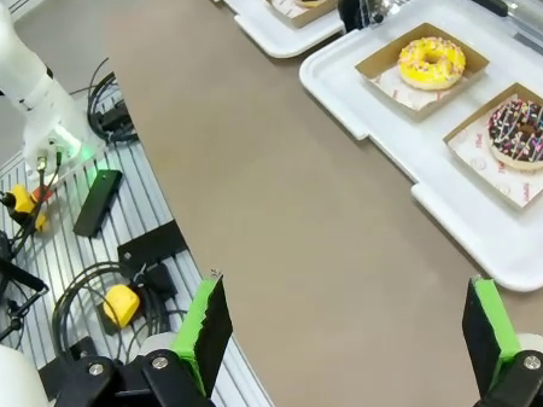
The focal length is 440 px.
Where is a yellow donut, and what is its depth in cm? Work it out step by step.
Location: (433, 62)
Endpoints: (398, 64), (465, 64)
Size in pixels = 465 − 398 = 67 px
Real size ≈ 9.2 cm
Distance from the camera = focal length × real size / size in pixels = 440 × 9.2 / 67 = 60.4 cm
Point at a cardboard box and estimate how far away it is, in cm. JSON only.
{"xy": [519, 187], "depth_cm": 47.7}
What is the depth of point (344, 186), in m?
0.539
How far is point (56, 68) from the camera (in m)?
2.567
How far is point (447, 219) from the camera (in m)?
0.457
